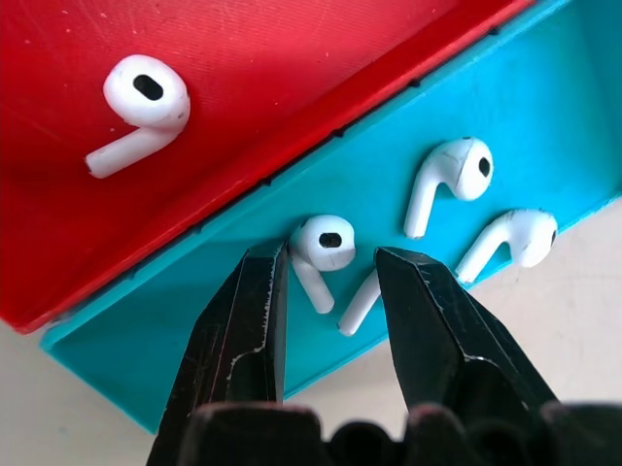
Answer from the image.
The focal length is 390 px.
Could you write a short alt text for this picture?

A black robot gripper reaches over white wireless earbuds lying in a red tray and a turquoise tray.

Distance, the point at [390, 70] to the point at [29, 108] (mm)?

79 mm

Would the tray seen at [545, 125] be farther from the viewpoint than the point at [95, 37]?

Yes

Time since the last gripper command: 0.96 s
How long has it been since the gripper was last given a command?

0.96 seconds

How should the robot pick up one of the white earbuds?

Grip it gently by the stem or the smooth sides of its head, without squeezing hard enough to crack or scratch the plastic.

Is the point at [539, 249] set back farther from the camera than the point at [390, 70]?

Yes

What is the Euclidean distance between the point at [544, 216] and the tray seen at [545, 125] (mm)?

25 mm

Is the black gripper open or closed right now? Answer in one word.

Open

